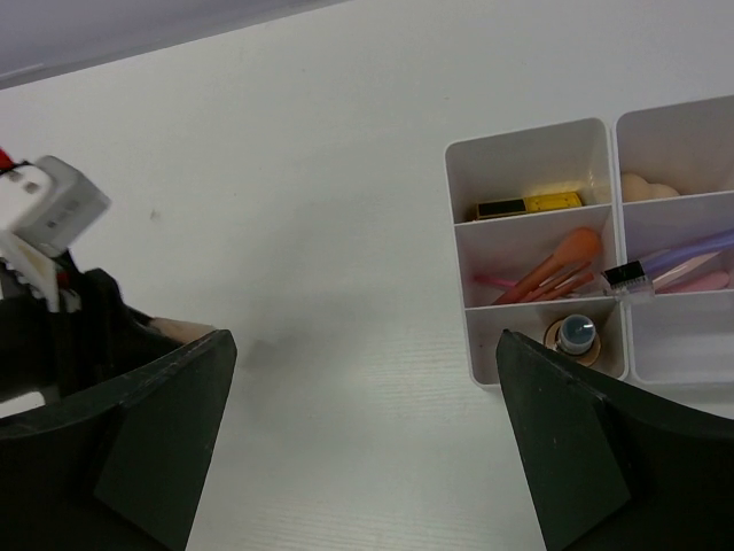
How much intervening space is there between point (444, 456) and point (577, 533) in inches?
10.90

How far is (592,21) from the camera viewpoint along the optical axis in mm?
426

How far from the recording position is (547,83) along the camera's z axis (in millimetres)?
421

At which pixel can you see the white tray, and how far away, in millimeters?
(614, 161), 256 millimeters

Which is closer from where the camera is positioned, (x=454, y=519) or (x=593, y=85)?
(x=454, y=519)

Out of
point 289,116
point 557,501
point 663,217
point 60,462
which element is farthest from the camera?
point 289,116

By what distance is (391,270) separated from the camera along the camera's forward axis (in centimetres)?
41.2

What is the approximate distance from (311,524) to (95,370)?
0.218m

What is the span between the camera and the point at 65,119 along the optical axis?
63.3 centimetres

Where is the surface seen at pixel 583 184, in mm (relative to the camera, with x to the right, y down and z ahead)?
(156, -63, 318)

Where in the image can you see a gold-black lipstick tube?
(528, 206)

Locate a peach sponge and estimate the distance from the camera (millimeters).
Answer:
[648,187], 295 millimeters

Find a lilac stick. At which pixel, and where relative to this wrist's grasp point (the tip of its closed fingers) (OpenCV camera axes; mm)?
(677, 256), offset (214, -32, 155)

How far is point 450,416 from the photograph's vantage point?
1.178ft

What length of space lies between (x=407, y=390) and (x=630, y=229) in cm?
20.4

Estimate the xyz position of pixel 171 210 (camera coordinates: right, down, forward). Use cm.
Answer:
(-22.0, -7.2, 51.7)

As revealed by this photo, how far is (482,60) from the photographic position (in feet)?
1.478

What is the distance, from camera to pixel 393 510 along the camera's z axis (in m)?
0.351

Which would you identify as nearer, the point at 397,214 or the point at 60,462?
the point at 60,462

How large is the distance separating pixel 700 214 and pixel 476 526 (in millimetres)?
259

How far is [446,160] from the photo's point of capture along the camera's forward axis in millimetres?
284

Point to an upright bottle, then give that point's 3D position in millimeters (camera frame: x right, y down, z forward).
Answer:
(574, 335), at (121, 36, 258)
